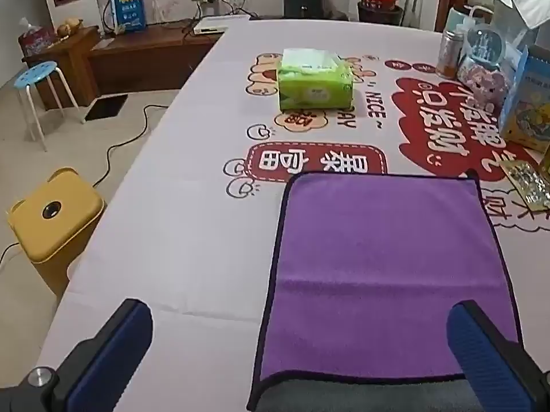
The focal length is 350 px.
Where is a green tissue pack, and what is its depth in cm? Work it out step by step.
Pixel: (314, 82)
Edges: (276, 80), (352, 78)
Apparent size = √((352 − 276)² + (80 − 78)²) = 76 px
Actual size ≈ 13.5 cm
Depth = focal length × actual size ÷ apparent size = 350 × 13.5 ÷ 76 = 62.2 cm
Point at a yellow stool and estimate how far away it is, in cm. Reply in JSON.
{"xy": [55, 220], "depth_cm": 85.0}
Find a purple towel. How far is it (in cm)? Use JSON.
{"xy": [384, 268], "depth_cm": 39.9}
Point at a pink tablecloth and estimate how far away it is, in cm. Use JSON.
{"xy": [184, 245], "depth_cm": 42.8}
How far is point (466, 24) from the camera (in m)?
0.712
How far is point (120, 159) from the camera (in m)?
1.729
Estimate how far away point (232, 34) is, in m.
0.931
